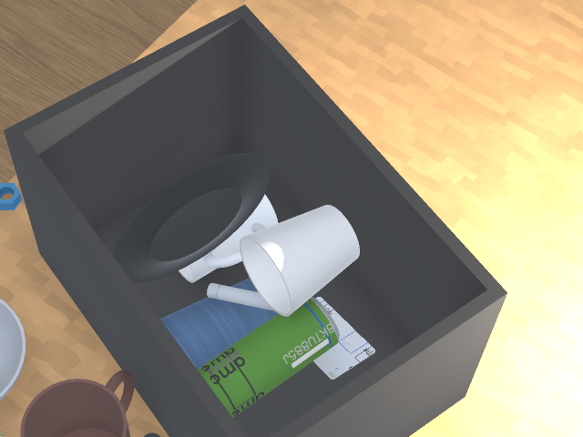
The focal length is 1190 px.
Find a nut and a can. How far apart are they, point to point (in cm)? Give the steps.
Nut: at (13, 200), depth ~ 125.7 cm
Can: at (270, 355), depth ~ 104.2 cm
Difference in the image plane ~ 30.8 cm
Depth difference = 125.7 - 104.2 = 21.5 cm
Distance = sqrt(difference in the image plane**2 + depth difference**2) = sqrt(30.8**2 + 21.5**2) = 37.6 cm
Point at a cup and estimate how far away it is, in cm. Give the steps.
Pixel: (299, 257)
Edges: (253, 283), (350, 225)
Size in pixels = sqrt((350 - 253)**2 + (283 - 225)**2) = 113 px
True size ~ 10.7 cm
Depth = focal length * true size / size in pixels = 1190 * 10.7 / 113 = 112.7 cm
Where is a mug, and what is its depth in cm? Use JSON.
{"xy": [80, 409], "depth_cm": 109.8}
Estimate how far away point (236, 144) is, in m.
1.30
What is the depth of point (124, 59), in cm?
243.0
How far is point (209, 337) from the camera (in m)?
1.11
